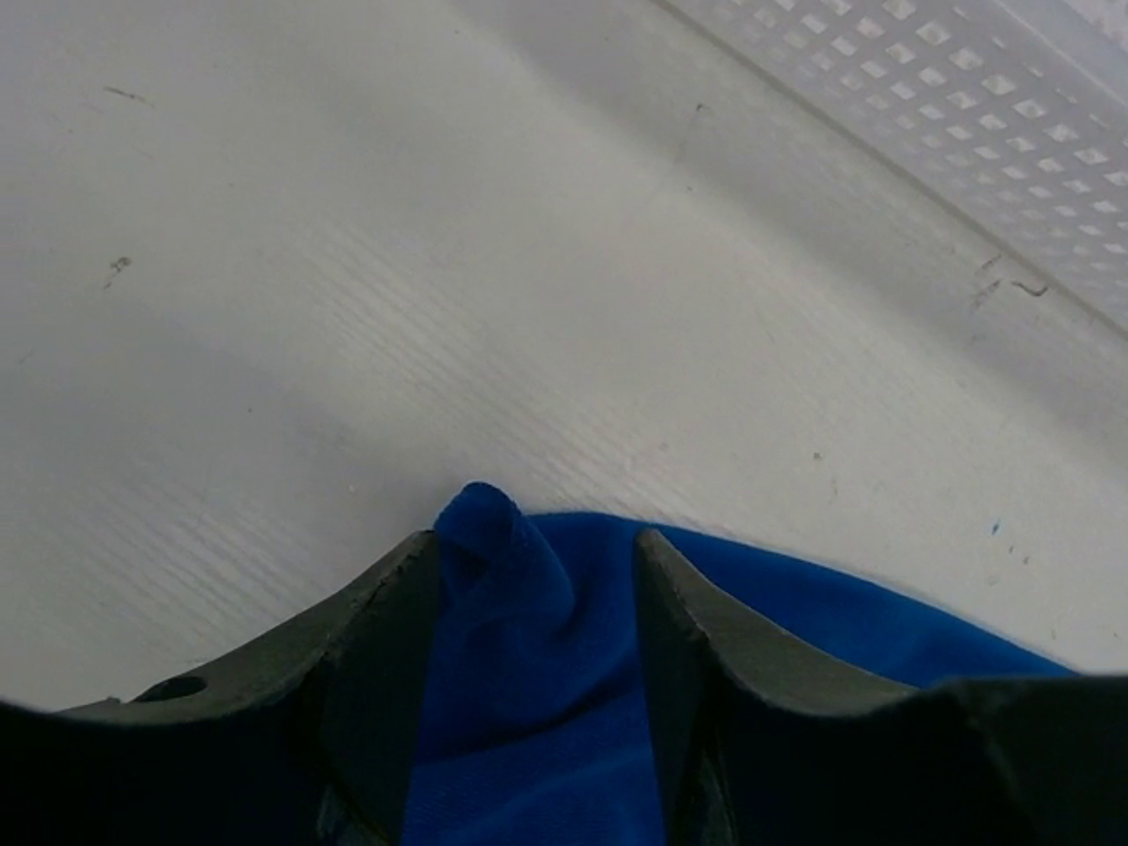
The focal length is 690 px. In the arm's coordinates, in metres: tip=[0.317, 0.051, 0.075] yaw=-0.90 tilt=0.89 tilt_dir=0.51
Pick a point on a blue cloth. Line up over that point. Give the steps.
Blue cloth: at (534, 741)
Going straight down, the gripper lands at: (516, 524)
Gap right in the picture ≈ 0.006 m
Gap up in the picture ≈ -0.063 m
Picture right, in the arm's axes = (cos(yaw), sin(yaw)) = (cos(-0.90), sin(-0.90)) = (0.622, -0.783)
Picture up, in the arm's axes = (-sin(yaw), cos(yaw)) = (0.783, 0.622)
Move = gap right × picture right + gap up × picture up = 0.006 × (0.622, -0.783) + (-0.063) × (0.783, 0.622) = (-0.046, -0.044) m
Goal = tip + move = (0.317, 0.051) + (-0.046, -0.044) = (0.271, 0.007) m
Distance to move = √((-0.046)² + (-0.044)²) = 0.064 m
Lined up before the move (within 0.02 m)? 0.064 ≥ 0.02, so no
